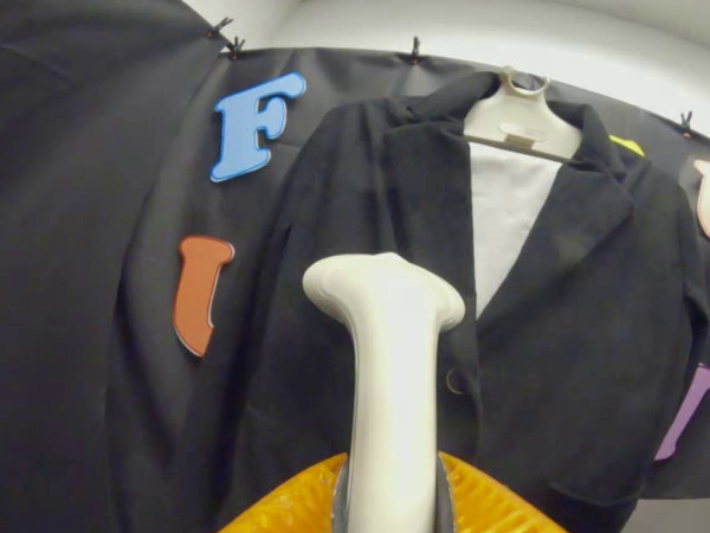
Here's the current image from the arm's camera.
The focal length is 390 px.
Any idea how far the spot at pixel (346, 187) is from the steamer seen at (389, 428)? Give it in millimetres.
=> Around 248 millimetres.
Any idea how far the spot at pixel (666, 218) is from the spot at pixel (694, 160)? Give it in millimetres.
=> Around 773 millimetres.
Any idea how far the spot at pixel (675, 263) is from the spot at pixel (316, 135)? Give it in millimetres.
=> Around 374 millimetres.
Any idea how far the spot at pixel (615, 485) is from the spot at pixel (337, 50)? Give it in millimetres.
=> Around 1217 millimetres.
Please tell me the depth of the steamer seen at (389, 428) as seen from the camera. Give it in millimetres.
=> Around 116 millimetres.
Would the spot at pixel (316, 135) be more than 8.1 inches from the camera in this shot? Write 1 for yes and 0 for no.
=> 1
